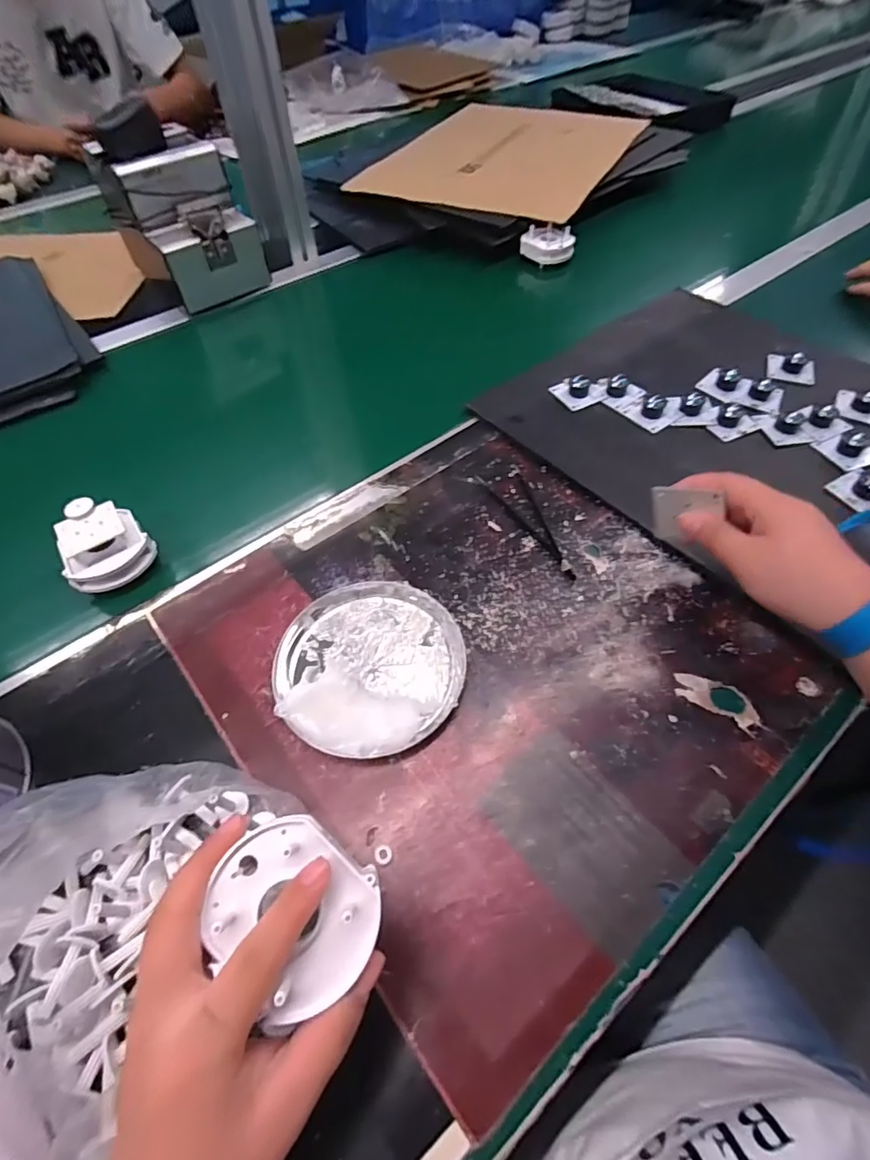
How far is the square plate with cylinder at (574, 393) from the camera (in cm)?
52.1
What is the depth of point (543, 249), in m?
0.69
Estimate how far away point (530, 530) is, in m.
0.43
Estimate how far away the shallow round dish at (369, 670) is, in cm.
35.5
